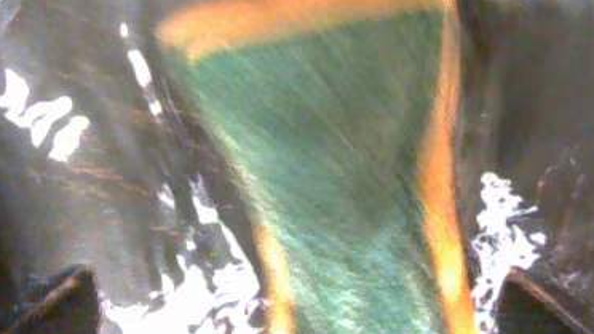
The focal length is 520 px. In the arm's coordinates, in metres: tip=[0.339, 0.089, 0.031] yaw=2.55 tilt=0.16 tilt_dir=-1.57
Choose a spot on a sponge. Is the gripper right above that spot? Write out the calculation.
Sponge: pixel (313, 61)
Going straight down, the gripper lands at: (309, 205)
Offset right in the image ≈ 0.000 m
Offset up in the image ≈ 0.035 m
Image right, in the arm's axes = (cos(yaw), sin(yaw)) = (cos(2.55), sin(2.55)) = (-0.830, 0.558)
Image up, in the arm's axes = (-sin(yaw), cos(yaw)) = (-0.558, -0.830)
Move = offset right * image right + offset up * image up = 0.000 * (-0.830, 0.558) + 0.035 * (-0.558, -0.830) = (-0.020, -0.029) m
New position = tip + move = (0.339, 0.089) + (-0.020, -0.029) = (0.319, 0.060) m
Length of the move = sqrt((-0.020)^2 + (-0.029)^2) = 0.035 m
Lined up (within 0.02 m)? 0.035 >= 0.02, so no
